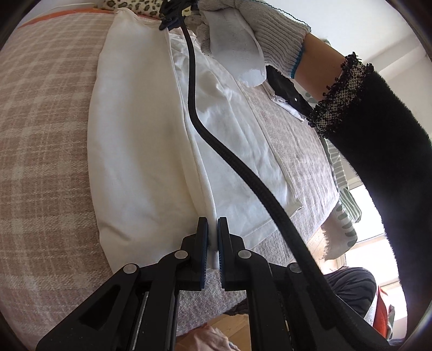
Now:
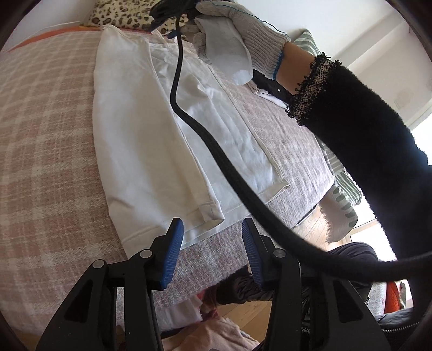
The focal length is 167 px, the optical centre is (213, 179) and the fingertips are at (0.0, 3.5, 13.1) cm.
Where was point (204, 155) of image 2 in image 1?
[218, 169]
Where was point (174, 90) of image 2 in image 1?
[192, 86]
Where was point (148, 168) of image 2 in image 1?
[151, 182]
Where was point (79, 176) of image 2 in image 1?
[66, 186]
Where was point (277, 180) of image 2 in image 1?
[291, 200]
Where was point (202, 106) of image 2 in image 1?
[221, 109]
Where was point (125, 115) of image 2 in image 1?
[128, 110]
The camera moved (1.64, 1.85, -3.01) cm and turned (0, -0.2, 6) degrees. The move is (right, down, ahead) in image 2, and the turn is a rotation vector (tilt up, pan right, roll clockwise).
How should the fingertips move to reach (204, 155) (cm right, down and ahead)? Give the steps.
Same point in image 1: (218, 169)
Lens distortion: small
With the camera's turn undone = (218, 169) rotated by (0, 0.2, -6) degrees = (218, 169)
Disparity in x = 218 − 204 = 14 px
Pixels from centre = 218 − 213 = 5 px
Depth = (focal length × move right − pixels from centre × move ahead) ÷ disparity = (167 × 1.64 − 5 × (-3.01)) ÷ 14 = (273.88 − (-15.05)) ÷ 14 = 288.93 ÷ 14 = 20.6 cm
Right of the camera = (x − centre x) × depth ÷ focal length = (204 − 213) × 20.6 ÷ 167 = -1.1 cm
Down from the camera = (y − centre y) × depth ÷ focal length = (155 − 179) × 20.6 ÷ 167 = -3.0 cm
From the fingertips = (right, down, depth) − fingertips = (-1.1, -3.0, 20.6) − (0.0, 3.5, 13.1) = (-1.1, -6.5, 7.5) cm
Between the fingers? no
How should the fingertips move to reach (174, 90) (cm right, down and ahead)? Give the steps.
Same point in image 1: (192, 86)
Lens distortion: too large to triangulate
Estimated depth ≈ 21.8 cm
Right of the camera ≈ -5.7 cm
Down from the camera ≈ -13.2 cm
From the fingertips = (right, down, depth) − fingertips = (-5.7, -13.2, 21.8) − (0.0, 3.5, 13.1) = (-5.7, -16.7, 8.7) cm
Between the fingers? no
